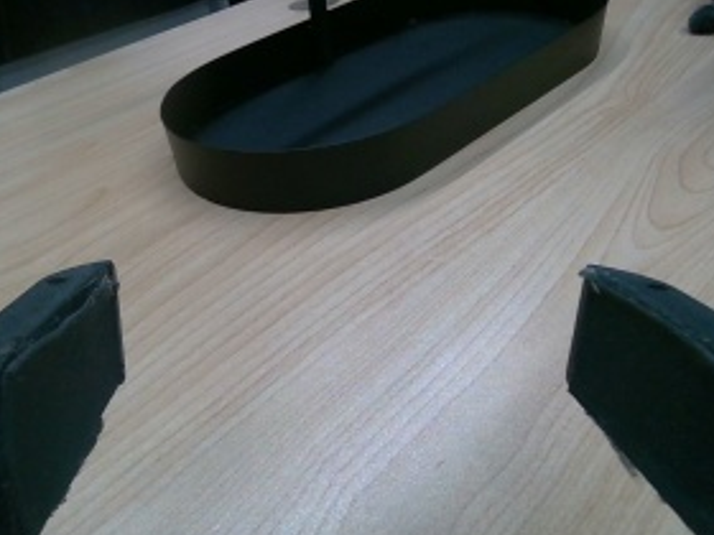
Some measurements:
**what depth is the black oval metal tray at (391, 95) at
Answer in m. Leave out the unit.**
0.333

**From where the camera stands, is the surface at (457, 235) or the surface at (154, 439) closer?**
surface at (154, 439)

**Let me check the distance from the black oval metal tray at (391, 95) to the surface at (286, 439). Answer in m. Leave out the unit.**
0.235

